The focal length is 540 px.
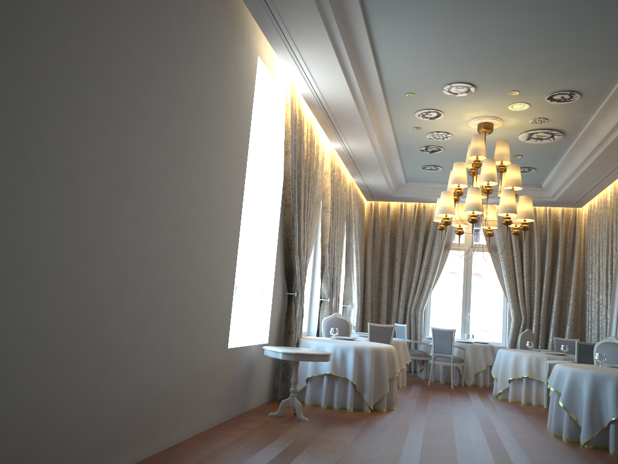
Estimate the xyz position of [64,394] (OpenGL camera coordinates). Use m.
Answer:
(-1.46, -0.98, -3.21)

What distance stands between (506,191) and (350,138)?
263 centimetres

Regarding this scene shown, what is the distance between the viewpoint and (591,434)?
231 inches

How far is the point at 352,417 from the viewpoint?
645cm

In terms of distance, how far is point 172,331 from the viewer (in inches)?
176

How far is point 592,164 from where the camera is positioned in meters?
9.02

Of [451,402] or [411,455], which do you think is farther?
[451,402]

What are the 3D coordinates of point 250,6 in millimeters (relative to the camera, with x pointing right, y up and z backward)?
(-564, 2160, -5129)

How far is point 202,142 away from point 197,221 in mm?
712

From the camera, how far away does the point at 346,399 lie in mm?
6982

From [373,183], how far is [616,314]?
17.1 ft

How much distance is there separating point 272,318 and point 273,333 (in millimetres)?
226

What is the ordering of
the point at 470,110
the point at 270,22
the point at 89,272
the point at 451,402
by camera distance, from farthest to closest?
the point at 451,402 > the point at 470,110 > the point at 270,22 > the point at 89,272

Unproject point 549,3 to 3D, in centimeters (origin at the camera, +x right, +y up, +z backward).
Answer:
(230, 218, -512)

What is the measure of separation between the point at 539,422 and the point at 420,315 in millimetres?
5362

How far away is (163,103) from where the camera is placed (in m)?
4.16

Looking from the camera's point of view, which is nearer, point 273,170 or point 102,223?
point 102,223

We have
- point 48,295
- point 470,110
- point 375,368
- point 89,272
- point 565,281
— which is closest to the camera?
point 48,295

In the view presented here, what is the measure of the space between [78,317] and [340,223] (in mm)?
7296

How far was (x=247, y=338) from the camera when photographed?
704cm

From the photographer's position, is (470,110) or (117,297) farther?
(470,110)

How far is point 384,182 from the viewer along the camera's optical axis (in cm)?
1148

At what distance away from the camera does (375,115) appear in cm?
814
